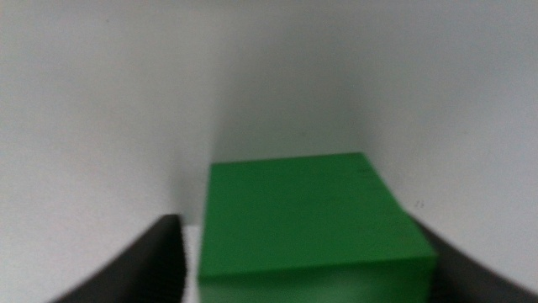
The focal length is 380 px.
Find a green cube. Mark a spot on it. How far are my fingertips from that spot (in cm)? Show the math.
Where the fingertips would meet: pixel (286, 256), depth ≈ 11.9 cm
Green cube: pixel (311, 220), depth ≈ 8.8 cm
Forward = object depth − fingertip depth = 8.8 − 11.9 = -3.1 cm
Right of the fingertips ≈ 0.4 cm
Down from the fingertips ≈ -1.7 cm
Total distance = √(forward² + right² + down²) = √((-3.1)² + 0.4² + (-1.7)²) = 3.6 cm
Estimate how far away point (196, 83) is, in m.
0.104
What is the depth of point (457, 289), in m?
0.073
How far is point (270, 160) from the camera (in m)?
0.114
